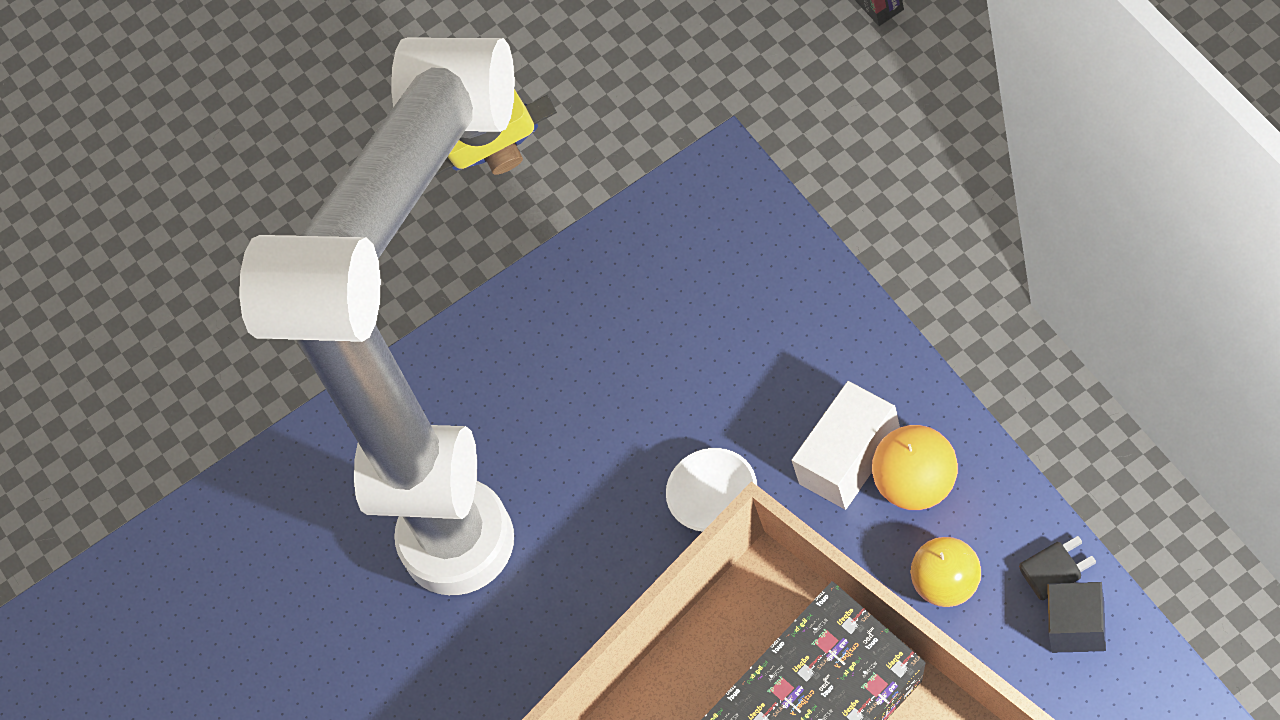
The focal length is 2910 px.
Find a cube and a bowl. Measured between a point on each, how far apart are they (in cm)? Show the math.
Cube: at (1076, 617), depth ≈ 243.5 cm
Bowl: at (706, 485), depth ≈ 260.4 cm
Offset across the image ≈ 32.2 cm
Depth offset = 260.4 - 243.5 = 16.9 cm
Distance = √(offset across the image² + depth offset²) = √(32.2² + 16.9²) = 36.4 cm
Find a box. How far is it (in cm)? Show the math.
Position in the image: (844, 445)
Edges: (813, 491), (879, 398)
Apparent size = √((879 - 813)² + (491 - 398)²) = 114 px
Actual size ≈ 10.0 cm
Distance from the camera = focal length · actual size / apparent size = 2910 · 10.0 / 114 = 255.3 cm
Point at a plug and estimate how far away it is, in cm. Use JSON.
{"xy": [1053, 567], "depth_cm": 248.7}
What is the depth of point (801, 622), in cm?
243.6
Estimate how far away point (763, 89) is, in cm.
368.3
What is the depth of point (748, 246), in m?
2.717
